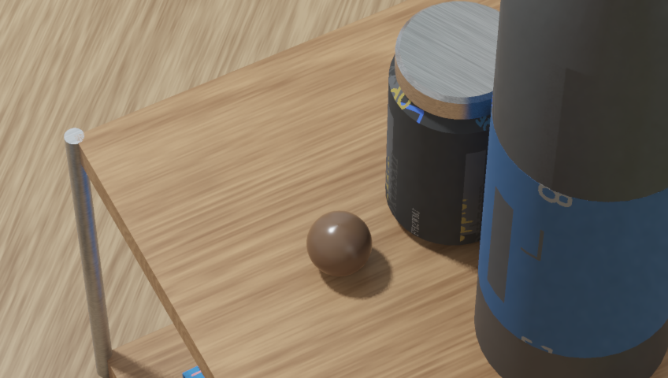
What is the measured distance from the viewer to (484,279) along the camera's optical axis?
3.662ft

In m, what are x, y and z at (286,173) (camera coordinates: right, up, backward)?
(-0.022, 0.007, -1.214)

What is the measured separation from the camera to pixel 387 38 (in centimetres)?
126.0

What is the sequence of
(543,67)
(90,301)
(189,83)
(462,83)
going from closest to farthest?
1. (543,67)
2. (462,83)
3. (90,301)
4. (189,83)

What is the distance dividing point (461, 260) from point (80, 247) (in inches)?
8.46

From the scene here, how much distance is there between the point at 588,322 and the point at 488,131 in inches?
3.74

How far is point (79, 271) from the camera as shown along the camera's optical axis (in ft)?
4.706

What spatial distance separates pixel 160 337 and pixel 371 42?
228 mm

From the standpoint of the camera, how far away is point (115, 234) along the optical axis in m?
1.449

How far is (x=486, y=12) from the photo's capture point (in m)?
1.127

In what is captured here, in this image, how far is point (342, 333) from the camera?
45.77 inches

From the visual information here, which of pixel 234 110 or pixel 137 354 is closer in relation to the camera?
pixel 234 110

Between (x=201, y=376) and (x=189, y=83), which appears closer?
(x=201, y=376)

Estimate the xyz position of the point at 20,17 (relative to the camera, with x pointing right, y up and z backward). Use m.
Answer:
(-0.185, 0.101, -1.539)

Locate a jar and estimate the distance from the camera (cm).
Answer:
(441, 120), 111.4 cm

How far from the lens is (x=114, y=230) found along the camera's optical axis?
1.450 m

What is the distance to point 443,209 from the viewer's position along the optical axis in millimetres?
1160

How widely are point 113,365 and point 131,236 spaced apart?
19.8cm
